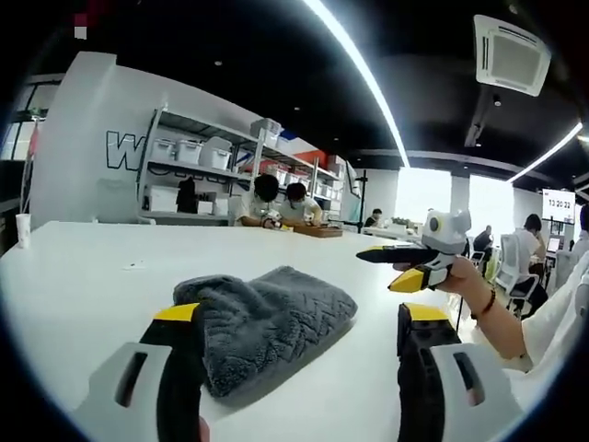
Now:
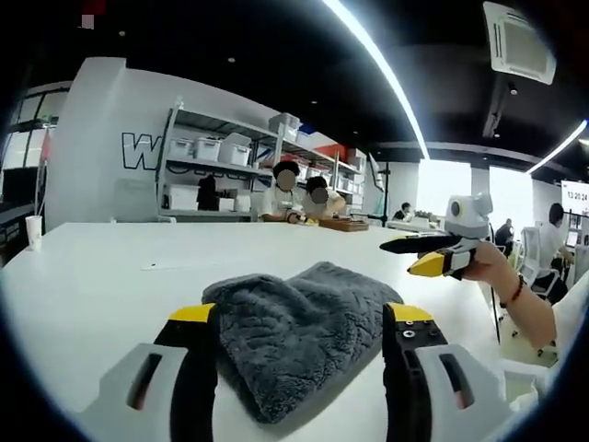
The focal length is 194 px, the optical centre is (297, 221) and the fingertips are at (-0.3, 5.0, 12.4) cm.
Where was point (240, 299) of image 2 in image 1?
[204, 295]
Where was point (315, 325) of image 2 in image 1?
[265, 319]
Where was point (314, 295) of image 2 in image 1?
[268, 294]
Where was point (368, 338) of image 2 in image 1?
[313, 334]
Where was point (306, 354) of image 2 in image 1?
[251, 341]
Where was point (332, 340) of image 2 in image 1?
[275, 332]
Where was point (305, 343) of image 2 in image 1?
[253, 333]
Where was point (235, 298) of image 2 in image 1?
[200, 295]
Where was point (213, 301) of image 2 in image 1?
[182, 296]
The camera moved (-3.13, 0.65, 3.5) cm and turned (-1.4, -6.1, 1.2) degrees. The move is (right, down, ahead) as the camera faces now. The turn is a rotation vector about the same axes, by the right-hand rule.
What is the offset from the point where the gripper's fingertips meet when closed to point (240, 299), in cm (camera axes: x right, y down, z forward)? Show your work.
Same point in image 1: (204, 295)
Lens distortion: too large to triangulate
Depth by eye ≈ 19.6 cm
Right of the camera ≈ -6.3 cm
Down from the camera ≈ 8.7 cm
Offset = (right, down, depth) − fingertips = (-6.3, 8.7, 19.6) − (-0.3, 5.0, 12.4) = (-6.0, 3.7, 7.2) cm
Is that point where the fingertips would close? no
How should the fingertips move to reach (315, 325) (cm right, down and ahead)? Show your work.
Same point in image 1: (265, 319)
Lens distortion: too large to triangulate
Depth by eye ≈ 17.4 cm
Right of the camera ≈ 1.8 cm
Down from the camera ≈ 10.5 cm
Offset = (right, down, depth) − fingertips = (1.8, 10.5, 17.4) − (-0.3, 5.0, 12.4) = (2.1, 5.5, 5.0) cm
Is that point where the fingertips would close? no
